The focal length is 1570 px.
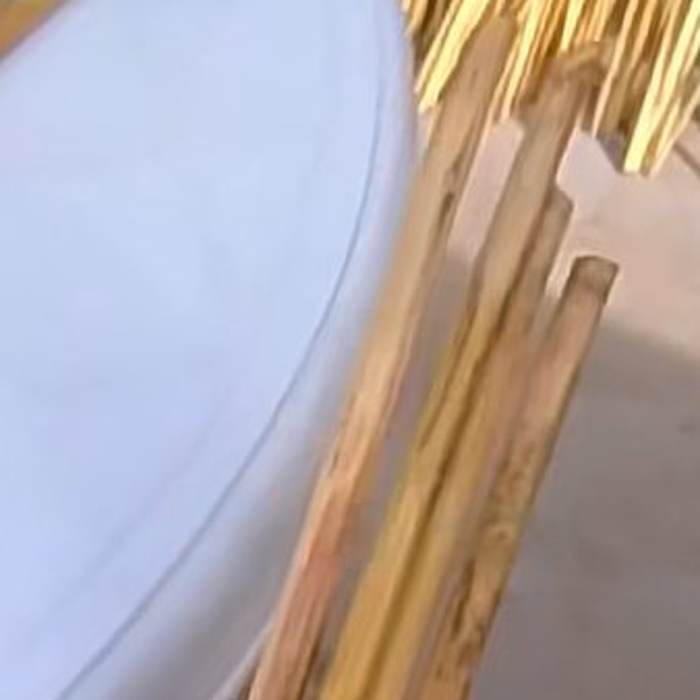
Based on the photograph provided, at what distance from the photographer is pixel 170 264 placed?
0.482 m

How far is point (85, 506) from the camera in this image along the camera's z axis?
41.8 cm

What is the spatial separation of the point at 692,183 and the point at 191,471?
3.623 ft

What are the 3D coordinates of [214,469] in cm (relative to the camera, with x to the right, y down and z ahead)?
(-3.7, 3.2, 42.6)

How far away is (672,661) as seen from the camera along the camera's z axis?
4.040 feet

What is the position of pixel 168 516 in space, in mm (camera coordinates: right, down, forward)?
(-48, 44, 416)

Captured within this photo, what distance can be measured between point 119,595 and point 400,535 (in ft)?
0.354

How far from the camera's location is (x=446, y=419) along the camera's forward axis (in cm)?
32.9

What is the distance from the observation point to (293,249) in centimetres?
48.0

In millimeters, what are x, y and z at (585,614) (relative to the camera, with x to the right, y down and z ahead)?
(182, 206, 1250)

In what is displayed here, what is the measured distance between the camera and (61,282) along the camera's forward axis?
47.6 centimetres

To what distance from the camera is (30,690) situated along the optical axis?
38.4 centimetres

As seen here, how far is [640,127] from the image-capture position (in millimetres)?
1470

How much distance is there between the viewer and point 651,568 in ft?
4.117
